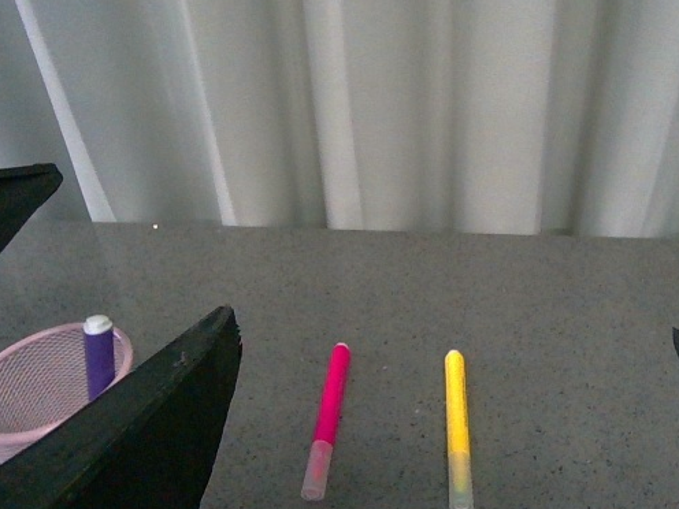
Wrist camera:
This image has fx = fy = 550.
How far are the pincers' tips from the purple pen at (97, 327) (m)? I estimate 0.319 m.
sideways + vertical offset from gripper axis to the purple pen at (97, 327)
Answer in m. It's 0.204 m left and 0.168 m down.
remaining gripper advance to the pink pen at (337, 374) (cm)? Approximately 23.9 cm.
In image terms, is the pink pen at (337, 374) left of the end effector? yes
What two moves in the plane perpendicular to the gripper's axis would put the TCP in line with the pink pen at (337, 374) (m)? Shift 0.068 m left and 0.273 m down.
